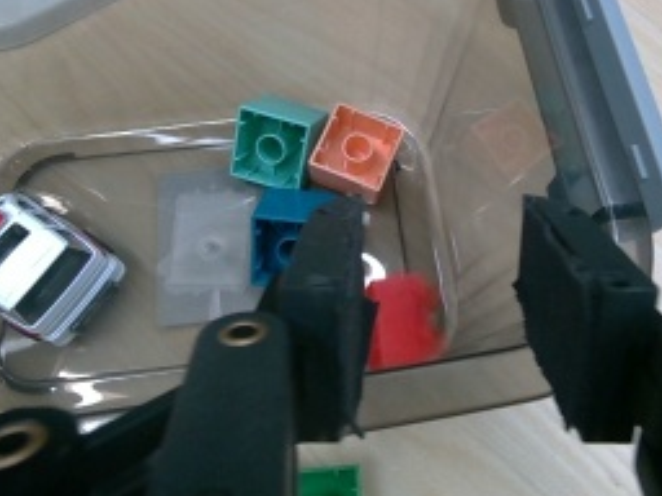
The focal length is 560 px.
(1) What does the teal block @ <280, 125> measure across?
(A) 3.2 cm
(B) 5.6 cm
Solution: A
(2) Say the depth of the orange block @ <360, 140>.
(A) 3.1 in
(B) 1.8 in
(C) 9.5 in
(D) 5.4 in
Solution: C
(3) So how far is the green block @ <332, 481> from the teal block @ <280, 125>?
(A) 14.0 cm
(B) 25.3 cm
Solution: A
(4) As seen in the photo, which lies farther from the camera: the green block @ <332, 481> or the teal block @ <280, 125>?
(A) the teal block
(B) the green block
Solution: A
